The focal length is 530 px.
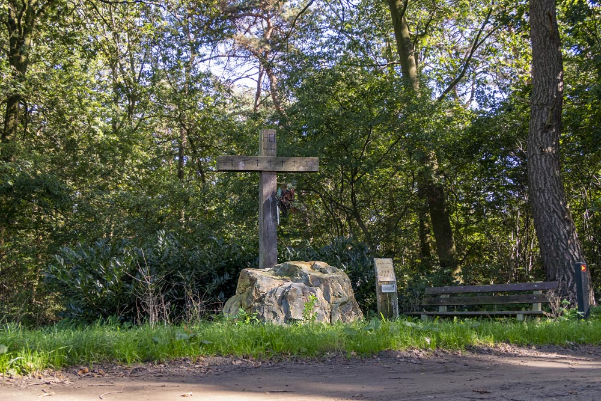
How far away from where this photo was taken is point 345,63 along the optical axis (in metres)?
15.5

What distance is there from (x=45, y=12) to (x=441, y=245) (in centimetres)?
1476

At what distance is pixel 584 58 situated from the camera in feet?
48.5

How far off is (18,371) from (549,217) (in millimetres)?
10191

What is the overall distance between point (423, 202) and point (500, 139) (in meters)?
2.81

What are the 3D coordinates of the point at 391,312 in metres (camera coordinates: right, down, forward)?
(1.61, 1.98, 9.42)

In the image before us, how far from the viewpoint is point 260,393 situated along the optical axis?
428cm

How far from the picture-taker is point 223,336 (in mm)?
5695

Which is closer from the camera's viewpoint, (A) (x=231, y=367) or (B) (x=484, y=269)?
(A) (x=231, y=367)

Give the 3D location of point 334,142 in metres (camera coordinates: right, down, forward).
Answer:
(0.90, -1.55, 14.20)

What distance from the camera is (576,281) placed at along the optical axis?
9516 millimetres

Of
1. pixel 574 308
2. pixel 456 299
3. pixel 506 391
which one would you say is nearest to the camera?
pixel 506 391

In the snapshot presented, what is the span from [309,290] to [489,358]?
2.82m

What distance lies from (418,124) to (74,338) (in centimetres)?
1092

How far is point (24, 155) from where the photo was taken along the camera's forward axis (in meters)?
16.0

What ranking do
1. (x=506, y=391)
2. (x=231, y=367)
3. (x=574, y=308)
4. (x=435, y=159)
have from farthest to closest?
(x=435, y=159), (x=574, y=308), (x=231, y=367), (x=506, y=391)

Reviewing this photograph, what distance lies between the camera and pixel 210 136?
2044 centimetres

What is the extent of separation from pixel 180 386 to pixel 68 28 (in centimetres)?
1700

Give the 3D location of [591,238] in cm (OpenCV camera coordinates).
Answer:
(815, 108, 1495)

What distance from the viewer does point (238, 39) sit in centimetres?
2325

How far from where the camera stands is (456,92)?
22.5 m

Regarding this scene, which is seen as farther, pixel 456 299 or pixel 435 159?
pixel 435 159
